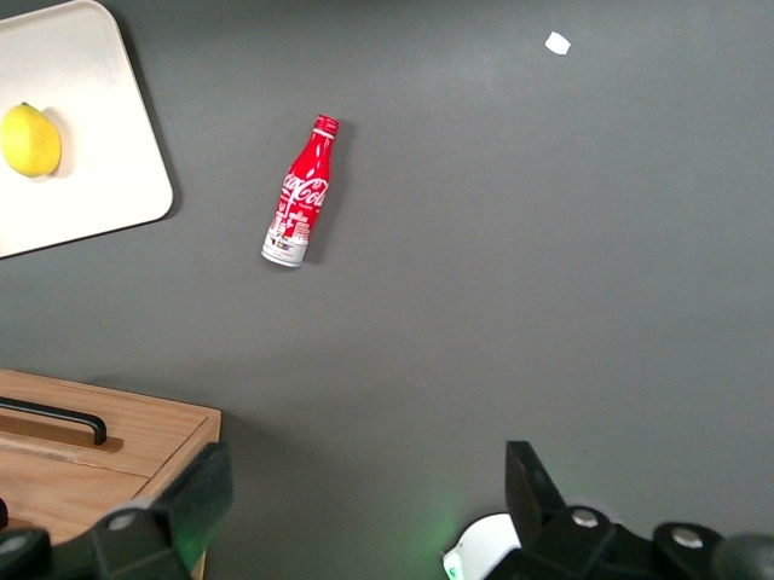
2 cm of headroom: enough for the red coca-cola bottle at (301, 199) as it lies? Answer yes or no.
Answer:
no
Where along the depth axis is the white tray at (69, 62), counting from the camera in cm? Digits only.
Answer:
56.9
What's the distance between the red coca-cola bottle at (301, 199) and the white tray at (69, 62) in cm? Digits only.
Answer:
33.7
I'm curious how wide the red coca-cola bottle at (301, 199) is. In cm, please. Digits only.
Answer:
5.2
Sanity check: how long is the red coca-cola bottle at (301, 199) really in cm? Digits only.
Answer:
18.7
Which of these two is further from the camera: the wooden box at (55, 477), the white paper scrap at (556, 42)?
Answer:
white paper scrap
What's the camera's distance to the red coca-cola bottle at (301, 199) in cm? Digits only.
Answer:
56.3
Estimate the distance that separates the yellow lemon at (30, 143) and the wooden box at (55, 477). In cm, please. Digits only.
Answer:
38.4
